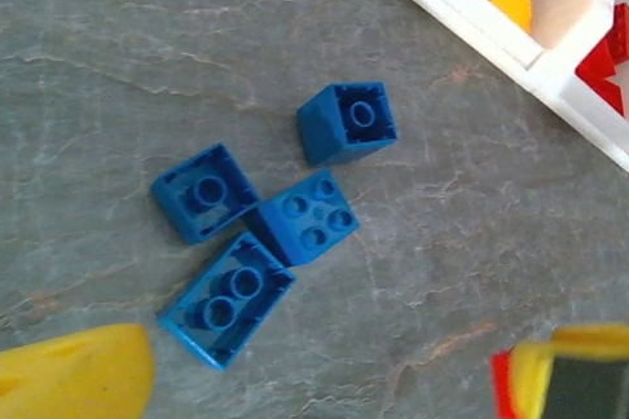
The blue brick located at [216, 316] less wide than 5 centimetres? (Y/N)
Y
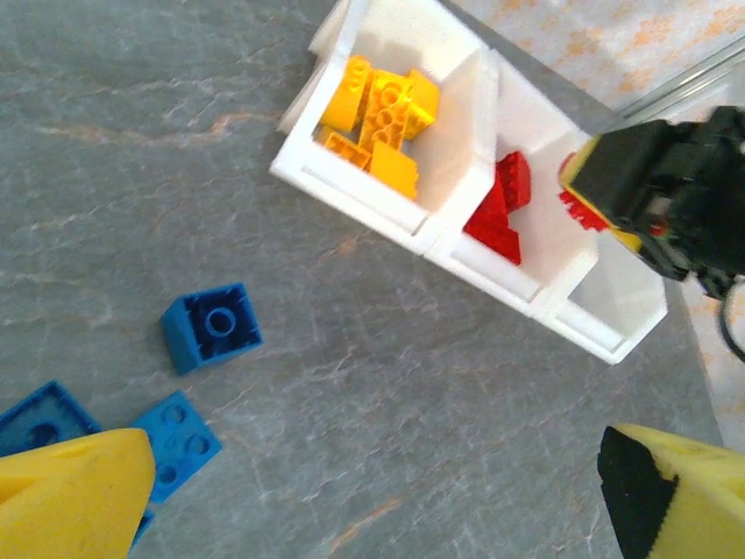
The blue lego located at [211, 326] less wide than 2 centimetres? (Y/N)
N
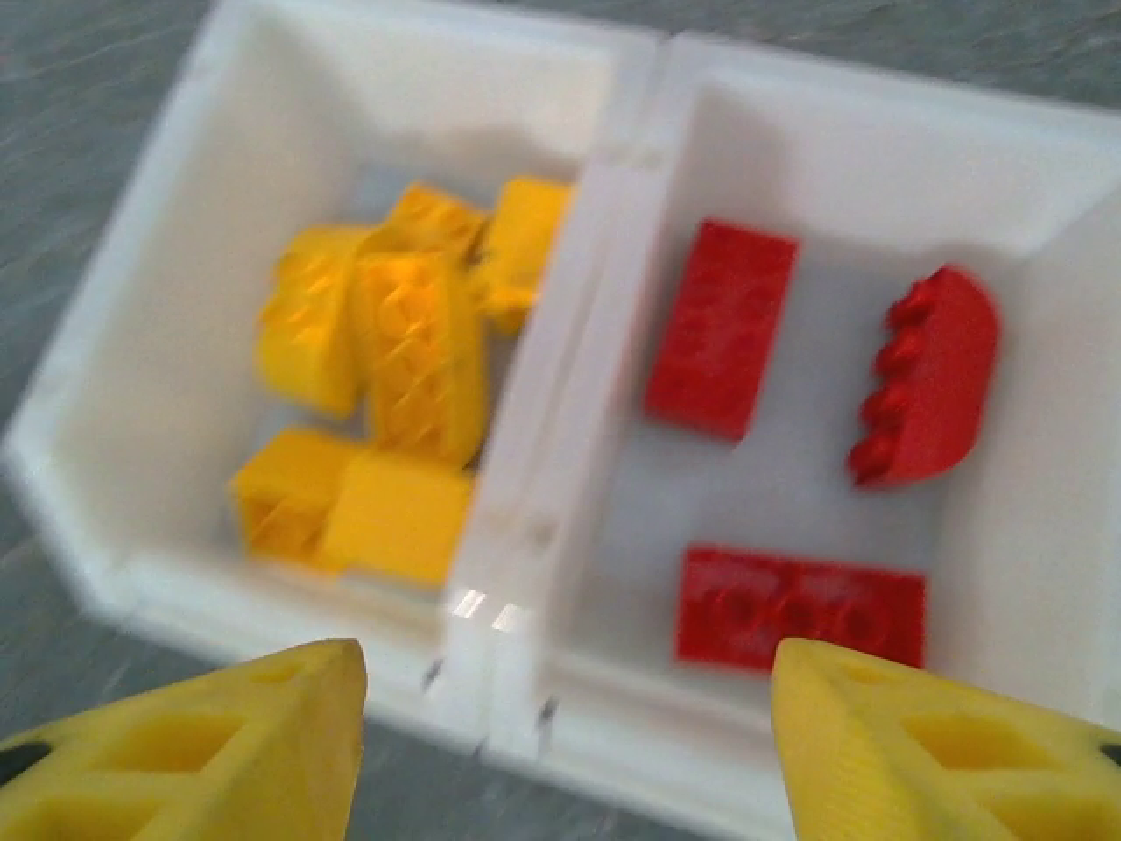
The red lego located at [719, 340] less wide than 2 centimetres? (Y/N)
N
